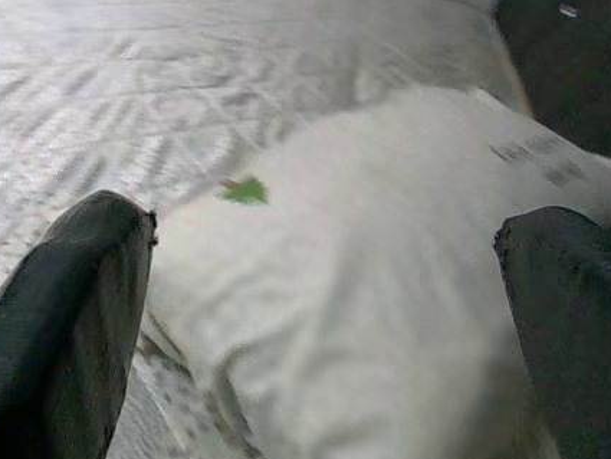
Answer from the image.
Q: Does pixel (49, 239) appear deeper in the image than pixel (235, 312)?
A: No
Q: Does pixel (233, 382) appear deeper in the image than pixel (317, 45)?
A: No
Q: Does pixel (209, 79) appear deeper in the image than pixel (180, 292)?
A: Yes
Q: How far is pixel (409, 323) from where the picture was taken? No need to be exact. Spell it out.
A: Forty-two centimetres
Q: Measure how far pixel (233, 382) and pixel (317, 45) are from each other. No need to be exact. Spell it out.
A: Seventy-nine centimetres
